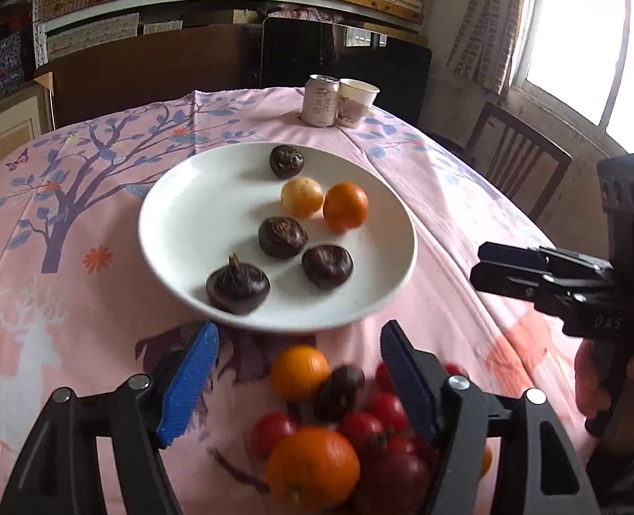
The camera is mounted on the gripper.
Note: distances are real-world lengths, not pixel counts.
I'd like to know the distance between the spot at pixel (x=237, y=116) and the spot at pixel (x=512, y=95).
140.7cm.
Tell me how far it is between the spot at pixel (x=231, y=105) and the spot at pixel (x=531, y=284).
56.6cm.
The spot at pixel (x=503, y=215) closer than the spot at pixel (x=392, y=333)? Return a boolean.
False
